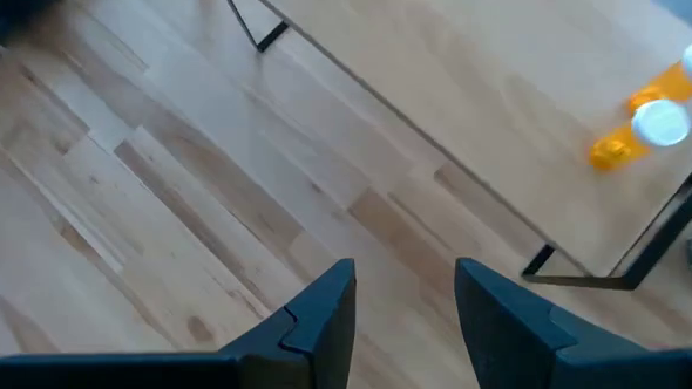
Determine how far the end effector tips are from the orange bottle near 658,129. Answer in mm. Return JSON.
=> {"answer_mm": 184}
